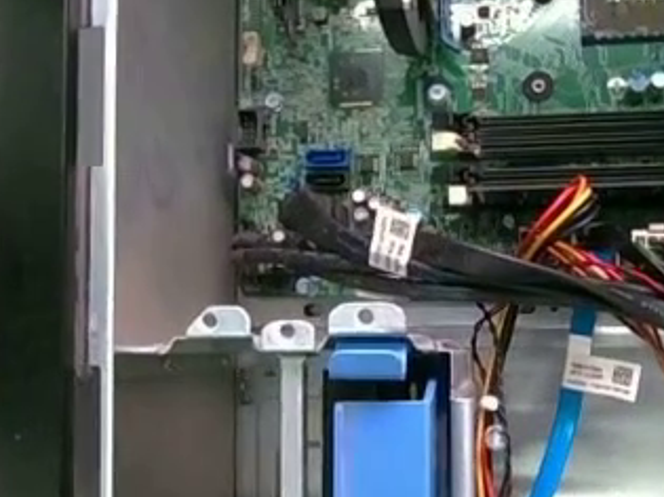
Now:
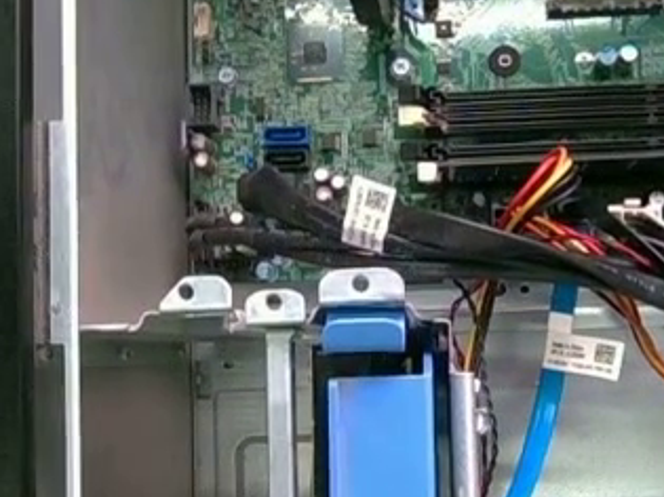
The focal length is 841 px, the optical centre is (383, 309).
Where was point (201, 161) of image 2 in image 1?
[247, 181]
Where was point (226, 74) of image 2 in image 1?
[273, 99]
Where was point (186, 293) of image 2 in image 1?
[210, 321]
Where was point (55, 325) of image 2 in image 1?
[93, 348]
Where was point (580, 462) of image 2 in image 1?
[605, 475]
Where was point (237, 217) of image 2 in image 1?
[279, 236]
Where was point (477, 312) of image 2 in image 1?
[497, 334]
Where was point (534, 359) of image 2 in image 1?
[556, 376]
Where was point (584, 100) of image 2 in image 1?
[615, 125]
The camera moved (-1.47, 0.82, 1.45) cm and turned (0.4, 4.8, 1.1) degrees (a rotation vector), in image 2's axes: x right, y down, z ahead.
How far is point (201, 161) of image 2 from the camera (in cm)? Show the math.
Match in image 1: (247, 181)
Lens distortion: small
Corrected for the turn = (247, 181) rotated by (-0.4, -4.8, -1.1) degrees = (171, 188)
Parallax in x = 171 − 201 = -30 px
Pixels from centre = 171 − 383 = -212 px
Depth = (focal length × move right − pixels from centre × move ahead) ÷ parallax = (841 × (-1.47) − (-212) × 1.45) ÷ (-30) = (-1236.27 − (-307.4)) ÷ (-30) = -928.87 ÷ (-30) = 31.0 cm
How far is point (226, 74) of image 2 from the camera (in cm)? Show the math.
Match in image 1: (273, 99)
Lens distortion: small
Corrected for the turn = (273, 99) rotated by (-0.4, -4.8, -1.1) degrees = (197, 105)
Parallax in y = 105 − 74 = 31 px
Pixels from centre = 105 − 309 = -204 px
Depth = (focal length × move down − pixels from centre × move ahead) ÷ parallax = (841 × 0.82 − (-204) × 1.45) ÷ 31 = (689.62 − (-295.8)) ÷ 31 = 985.42 ÷ 31 = 31.8 cm
